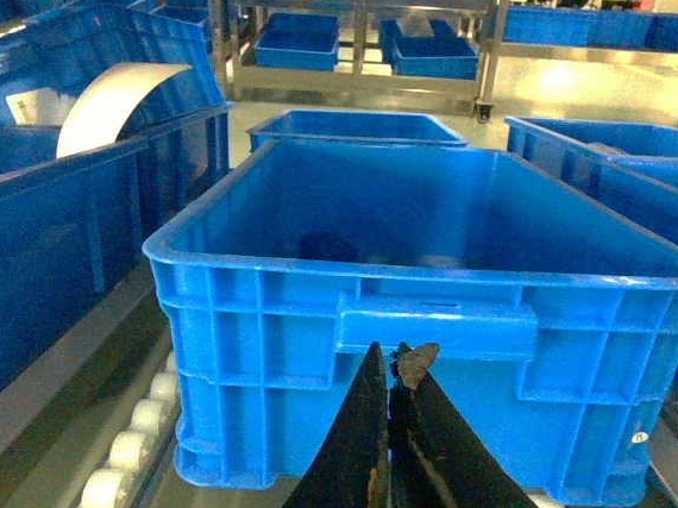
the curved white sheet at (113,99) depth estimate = 0.581 meters
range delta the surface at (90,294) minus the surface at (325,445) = 0.459 meters
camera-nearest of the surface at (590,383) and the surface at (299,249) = the surface at (590,383)
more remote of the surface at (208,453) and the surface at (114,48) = the surface at (114,48)
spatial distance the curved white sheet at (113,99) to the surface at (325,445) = 0.615 meters
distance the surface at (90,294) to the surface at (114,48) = 0.348 meters
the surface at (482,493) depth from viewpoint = 0.062 meters
